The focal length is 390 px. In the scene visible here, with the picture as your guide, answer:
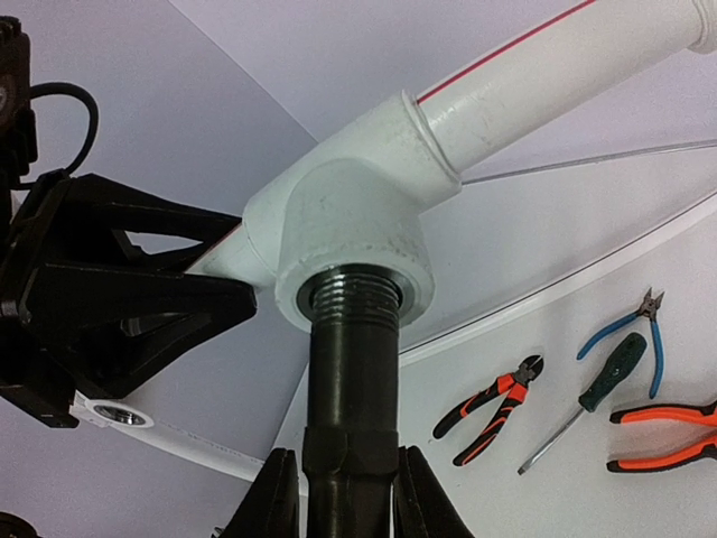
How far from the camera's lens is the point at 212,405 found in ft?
1.849

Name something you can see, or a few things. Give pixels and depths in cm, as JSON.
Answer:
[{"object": "green-handled screwdriver", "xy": [594, 392], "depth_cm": 33.5}, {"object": "dark faucet", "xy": [354, 381], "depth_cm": 7.4}, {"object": "white tee fitting", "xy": [347, 224], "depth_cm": 8.4}]

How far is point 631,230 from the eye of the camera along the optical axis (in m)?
0.412

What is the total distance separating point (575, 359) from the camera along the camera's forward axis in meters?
0.386

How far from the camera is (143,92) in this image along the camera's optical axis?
0.504 m

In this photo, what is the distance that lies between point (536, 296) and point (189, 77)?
2.089ft

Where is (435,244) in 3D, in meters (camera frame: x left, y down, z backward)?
(-0.145, -0.042, -0.647)

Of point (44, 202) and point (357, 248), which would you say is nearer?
point (357, 248)

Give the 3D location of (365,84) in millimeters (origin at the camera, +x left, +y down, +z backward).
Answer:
(-25, -307, -590)

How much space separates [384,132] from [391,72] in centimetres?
53.4

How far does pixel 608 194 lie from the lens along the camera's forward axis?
1.519 feet

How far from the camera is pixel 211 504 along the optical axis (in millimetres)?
539

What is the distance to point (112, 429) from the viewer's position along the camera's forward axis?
0.447 meters

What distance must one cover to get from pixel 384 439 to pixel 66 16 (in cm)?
70.2

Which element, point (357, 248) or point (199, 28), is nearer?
point (357, 248)

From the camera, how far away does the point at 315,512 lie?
0.066 metres

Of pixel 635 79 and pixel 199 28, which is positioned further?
pixel 199 28

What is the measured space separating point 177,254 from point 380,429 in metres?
0.126
